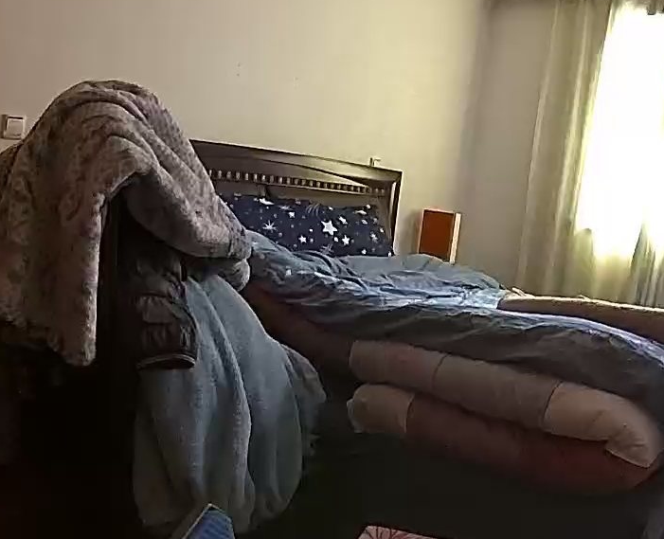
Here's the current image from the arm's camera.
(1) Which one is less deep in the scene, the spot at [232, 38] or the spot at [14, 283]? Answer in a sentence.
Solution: Depth-wise, of the spot at [232, 38] and the spot at [14, 283], the nearer is the spot at [14, 283].
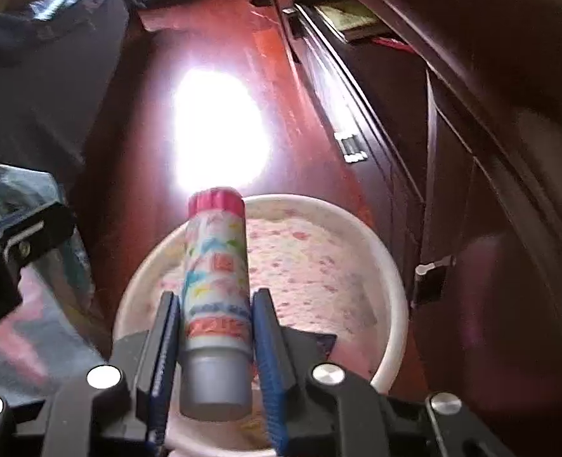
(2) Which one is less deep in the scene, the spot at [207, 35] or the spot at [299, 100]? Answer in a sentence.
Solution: Depth-wise, of the spot at [207, 35] and the spot at [299, 100], the nearer is the spot at [299, 100].
